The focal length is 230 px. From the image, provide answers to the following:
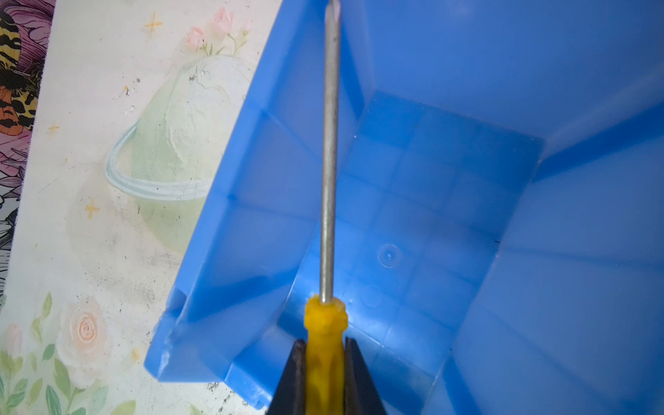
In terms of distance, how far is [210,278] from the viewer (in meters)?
0.10

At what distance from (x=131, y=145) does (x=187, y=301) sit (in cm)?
26.8

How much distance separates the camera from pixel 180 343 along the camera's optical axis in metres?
0.10

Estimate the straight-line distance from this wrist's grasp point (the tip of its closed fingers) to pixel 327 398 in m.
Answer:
0.02

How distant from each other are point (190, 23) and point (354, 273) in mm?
305

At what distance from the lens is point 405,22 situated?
0.384ft

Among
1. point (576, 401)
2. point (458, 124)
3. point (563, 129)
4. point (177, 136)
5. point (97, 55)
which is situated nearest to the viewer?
point (576, 401)

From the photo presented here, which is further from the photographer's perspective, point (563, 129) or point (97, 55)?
point (97, 55)

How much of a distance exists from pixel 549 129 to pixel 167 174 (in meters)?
0.33

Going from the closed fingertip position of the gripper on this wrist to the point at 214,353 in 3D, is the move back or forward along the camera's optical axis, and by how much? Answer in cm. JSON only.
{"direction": "forward", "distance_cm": 3.2}

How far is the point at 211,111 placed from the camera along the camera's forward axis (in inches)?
9.50

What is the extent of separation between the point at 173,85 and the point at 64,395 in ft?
1.21

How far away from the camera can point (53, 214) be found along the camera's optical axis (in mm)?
305

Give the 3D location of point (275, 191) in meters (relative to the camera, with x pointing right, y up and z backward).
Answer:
(-0.026, 0.012, -0.119)

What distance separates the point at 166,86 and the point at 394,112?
0.25m

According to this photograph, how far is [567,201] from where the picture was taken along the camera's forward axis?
11.3cm

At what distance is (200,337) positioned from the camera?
110 mm

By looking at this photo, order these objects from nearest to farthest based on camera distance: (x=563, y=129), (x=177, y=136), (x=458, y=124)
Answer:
(x=563, y=129), (x=458, y=124), (x=177, y=136)

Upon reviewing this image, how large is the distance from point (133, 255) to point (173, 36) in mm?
236

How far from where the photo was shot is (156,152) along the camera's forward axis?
26.0 cm

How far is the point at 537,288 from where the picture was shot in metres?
0.11

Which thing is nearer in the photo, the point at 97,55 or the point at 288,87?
the point at 288,87

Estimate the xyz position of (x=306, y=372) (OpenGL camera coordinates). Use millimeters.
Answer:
(-6, -49, -80)

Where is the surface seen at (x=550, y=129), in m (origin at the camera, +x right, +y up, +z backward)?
(0.137, 0.051, -0.142)

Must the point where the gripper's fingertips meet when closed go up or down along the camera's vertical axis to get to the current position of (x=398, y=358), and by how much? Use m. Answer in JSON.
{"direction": "down", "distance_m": 0.048}

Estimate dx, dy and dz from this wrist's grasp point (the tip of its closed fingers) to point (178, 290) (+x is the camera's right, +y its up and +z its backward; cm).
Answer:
(-6.1, 2.2, -0.4)

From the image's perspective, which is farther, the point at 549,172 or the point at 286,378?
the point at 549,172
